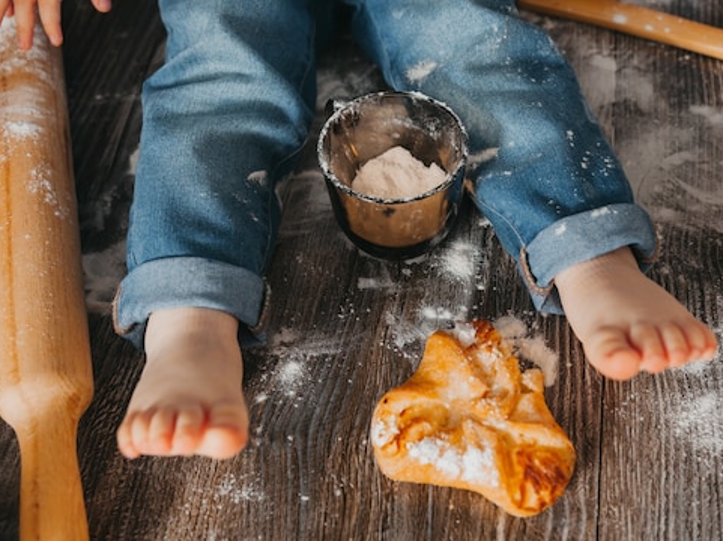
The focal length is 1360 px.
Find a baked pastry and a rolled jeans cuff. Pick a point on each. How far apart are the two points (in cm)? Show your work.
Baked pastry: at (474, 424), depth ≈ 69.3 cm
Rolled jeans cuff: at (190, 295), depth ≈ 70.4 cm
Difference across the image ≈ 16.0 cm
Depth difference = 70.4 - 69.3 = 1.1 cm
Straight-line distance = √(difference across the image² + depth difference²) = √(16.0² + 1.1²) = 16.0 cm
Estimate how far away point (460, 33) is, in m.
0.816
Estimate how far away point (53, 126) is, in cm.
79.6
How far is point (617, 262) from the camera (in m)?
0.722
